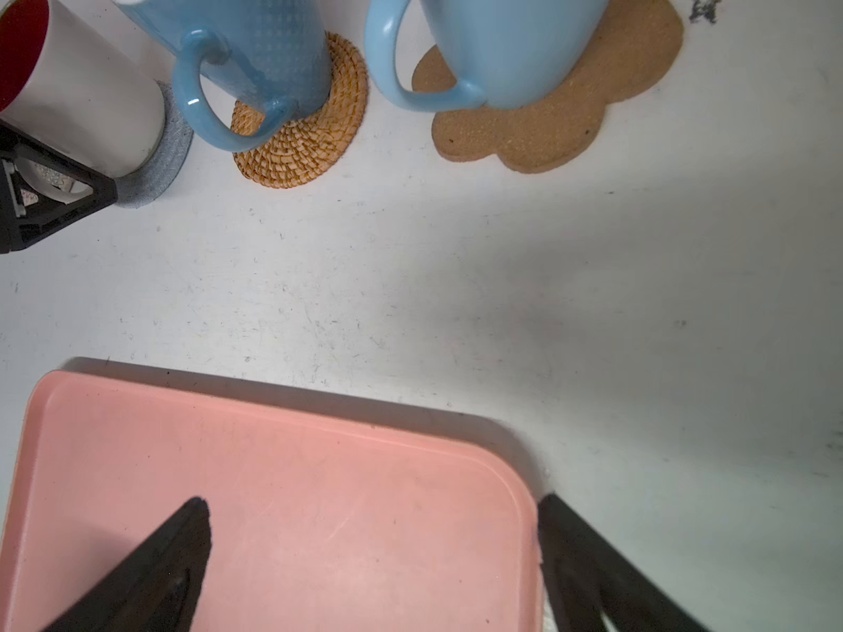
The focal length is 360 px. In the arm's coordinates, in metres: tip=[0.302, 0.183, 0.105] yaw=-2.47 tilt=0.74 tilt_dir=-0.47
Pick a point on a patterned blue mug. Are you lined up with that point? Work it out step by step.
Patterned blue mug: at (254, 45)
Spot straight below the gripper: (438, 456)
Offset right in the image ≈ -0.071 m
Offset up in the image ≈ 0.184 m
Image right, in the arm's axes = (cos(yaw), sin(yaw)) = (cos(-2.47), sin(-2.47)) = (-0.783, -0.622)
Image up, in the arm's axes = (-sin(yaw), cos(yaw)) = (0.622, -0.783)
Move = offset right × image right + offset up × image up = -0.071 × (-0.783, -0.622) + 0.184 × (0.622, -0.783) = (0.170, -0.100) m
Target = tip + move = (0.302, 0.183) + (0.170, -0.100) = (0.472, 0.083) m
Length of the move = √(0.170² + (-0.100)²) = 0.197 m
Lined up (within 0.02 m)? 0.197 ≥ 0.02, so no
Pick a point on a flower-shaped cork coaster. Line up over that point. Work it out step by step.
Flower-shaped cork coaster: at (538, 135)
Spot straight below the gripper: (438, 456)
Offset right in the image ≈ 0.057 m
Offset up in the image ≈ 0.150 m
Image right, in the arm's axes = (cos(yaw), sin(yaw)) = (cos(-2.47), sin(-2.47)) = (-0.783, -0.622)
Image up, in the arm's axes = (-sin(yaw), cos(yaw)) = (0.622, -0.783)
Move = offset right × image right + offset up × image up = 0.057 × (-0.783, -0.622) + 0.150 × (0.622, -0.783) = (0.049, -0.153) m
Target = tip + move = (0.302, 0.183) + (0.049, -0.153) = (0.351, 0.030) m
Length of the move = √(0.049² + (-0.153)²) = 0.161 m
Lined up to begin with (within 0.02 m)? 0.161 ≥ 0.02, so no
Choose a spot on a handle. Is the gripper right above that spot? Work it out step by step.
Handle: at (204, 47)
Spot straight below the gripper: (438, 456)
Offset right in the image ≈ -0.082 m
Offset up in the image ≈ 0.170 m
Image right, in the arm's axes = (cos(yaw), sin(yaw)) = (cos(-2.47), sin(-2.47)) = (-0.783, -0.622)
Image up, in the arm's axes = (-sin(yaw), cos(yaw)) = (0.622, -0.783)
Move = offset right × image right + offset up × image up = -0.082 × (-0.783, -0.622) + 0.170 × (0.622, -0.783) = (0.170, -0.082) m
Target = tip + move = (0.302, 0.183) + (0.170, -0.082) = (0.472, 0.101) m
Length of the move = √(0.170² + (-0.082)²) = 0.189 m
Lined up (within 0.02 m)? 0.189 ≥ 0.02, so no
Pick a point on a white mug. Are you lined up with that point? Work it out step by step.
White mug: at (57, 82)
Spot straight below the gripper: (438, 456)
Offset right in the image ≈ -0.214 m
Offset up in the image ≈ 0.203 m
Image right, in the arm's axes = (cos(yaw), sin(yaw)) = (cos(-2.47), sin(-2.47)) = (-0.783, -0.622)
Image up, in the arm's axes = (-sin(yaw), cos(yaw)) = (0.622, -0.783)
Move = offset right × image right + offset up × image up = -0.214 × (-0.783, -0.622) + 0.203 × (0.622, -0.783) = (0.294, -0.026) m
Target = tip + move = (0.302, 0.183) + (0.294, -0.026) = (0.596, 0.157) m
Length of the move = √(0.294² + (-0.026)²) = 0.295 m
Lined up (within 0.02 m)? 0.295 ≥ 0.02, so no
